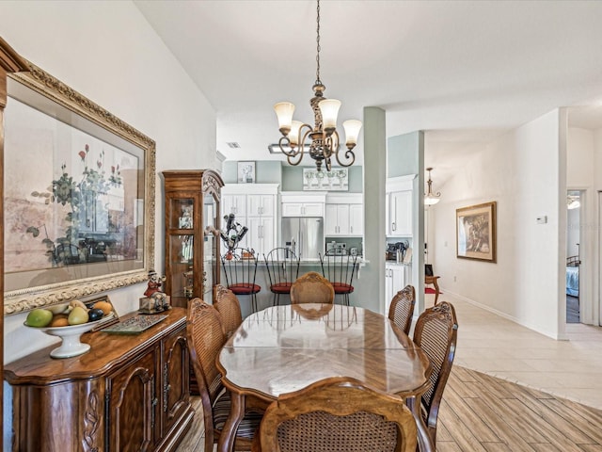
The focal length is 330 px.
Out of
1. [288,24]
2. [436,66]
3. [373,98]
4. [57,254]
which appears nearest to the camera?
[57,254]

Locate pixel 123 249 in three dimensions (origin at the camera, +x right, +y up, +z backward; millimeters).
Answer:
(-1167, -152, -2178)

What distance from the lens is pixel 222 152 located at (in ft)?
21.8

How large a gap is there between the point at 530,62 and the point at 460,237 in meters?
4.68

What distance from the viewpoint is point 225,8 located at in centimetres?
246

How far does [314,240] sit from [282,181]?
5.23ft

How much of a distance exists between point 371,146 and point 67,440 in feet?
13.2

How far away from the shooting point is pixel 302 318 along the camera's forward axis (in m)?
2.39

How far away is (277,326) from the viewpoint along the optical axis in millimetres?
2188

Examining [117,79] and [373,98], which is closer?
[117,79]

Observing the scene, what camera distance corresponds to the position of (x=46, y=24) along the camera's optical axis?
1566 mm

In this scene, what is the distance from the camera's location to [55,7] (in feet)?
5.32

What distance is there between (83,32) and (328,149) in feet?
5.35

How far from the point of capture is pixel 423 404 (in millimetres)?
1806

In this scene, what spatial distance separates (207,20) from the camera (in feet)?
8.53

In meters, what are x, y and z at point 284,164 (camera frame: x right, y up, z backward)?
(-0.38, 1.44, -7.71)

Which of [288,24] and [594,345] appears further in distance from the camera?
[594,345]

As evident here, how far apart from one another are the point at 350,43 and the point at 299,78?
2.60 feet

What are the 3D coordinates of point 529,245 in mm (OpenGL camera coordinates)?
(3419, -289, -4961)

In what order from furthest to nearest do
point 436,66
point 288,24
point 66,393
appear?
1. point 436,66
2. point 288,24
3. point 66,393

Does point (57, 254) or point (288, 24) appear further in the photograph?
point (288, 24)

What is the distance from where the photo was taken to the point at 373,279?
426 cm

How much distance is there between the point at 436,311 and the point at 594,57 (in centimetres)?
318
